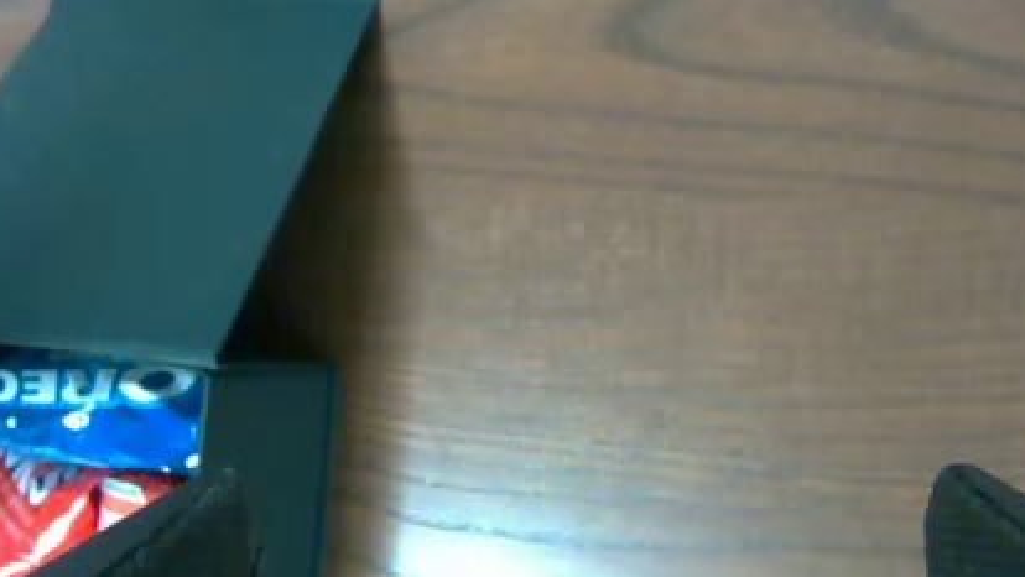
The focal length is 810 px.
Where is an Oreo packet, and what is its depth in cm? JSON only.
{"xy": [53, 404], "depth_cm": 31.4}
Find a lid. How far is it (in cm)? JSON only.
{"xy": [75, 241], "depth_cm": 33.0}
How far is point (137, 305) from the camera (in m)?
0.301
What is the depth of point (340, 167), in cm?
36.9
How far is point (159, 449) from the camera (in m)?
0.307
